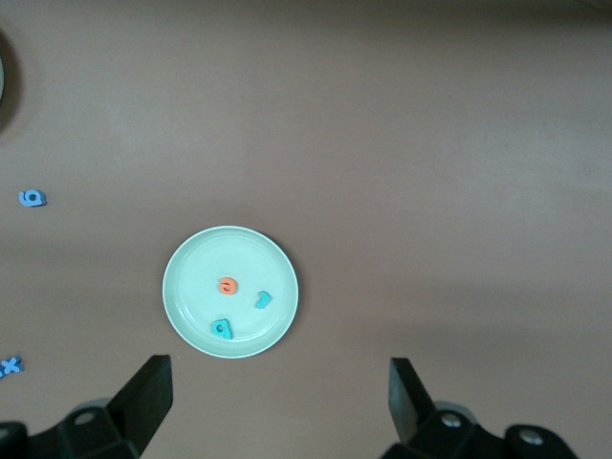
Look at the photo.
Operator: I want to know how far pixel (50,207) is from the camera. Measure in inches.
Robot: 22.0 in
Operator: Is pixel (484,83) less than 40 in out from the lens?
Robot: Yes
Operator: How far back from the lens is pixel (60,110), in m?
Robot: 0.543 m
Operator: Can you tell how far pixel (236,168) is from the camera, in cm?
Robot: 54.4 cm
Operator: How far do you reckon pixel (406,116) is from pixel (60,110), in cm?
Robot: 50.9 cm
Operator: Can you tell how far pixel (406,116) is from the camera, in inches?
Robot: 20.9 in
